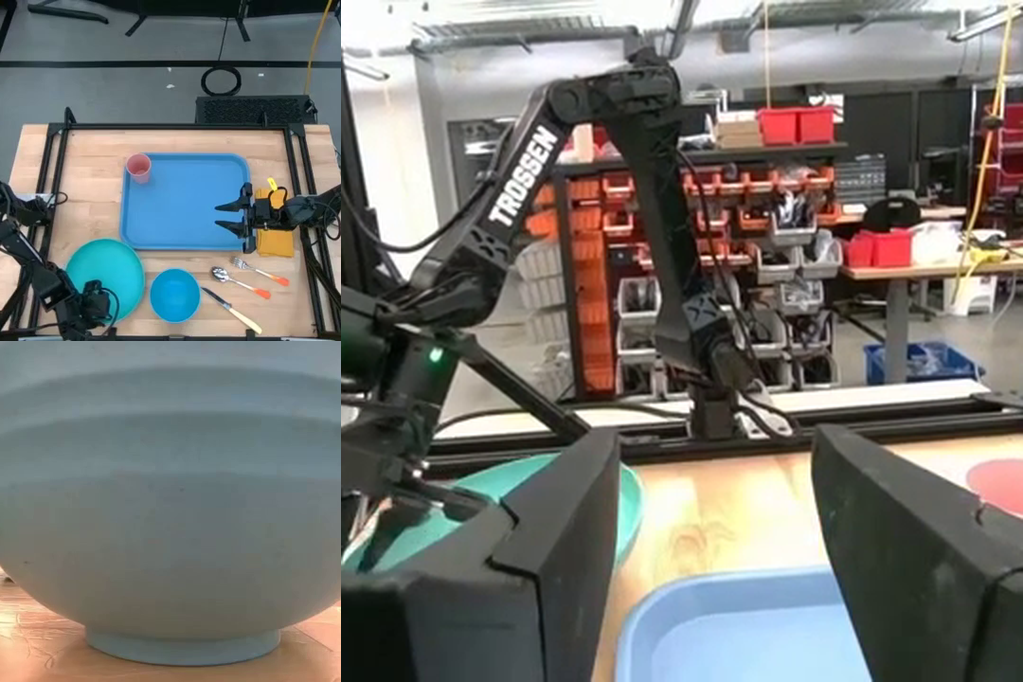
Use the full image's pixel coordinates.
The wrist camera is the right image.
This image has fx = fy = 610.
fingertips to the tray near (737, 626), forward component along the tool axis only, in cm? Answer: 23 centimeters.
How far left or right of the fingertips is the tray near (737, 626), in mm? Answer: Right: 45 millimeters.
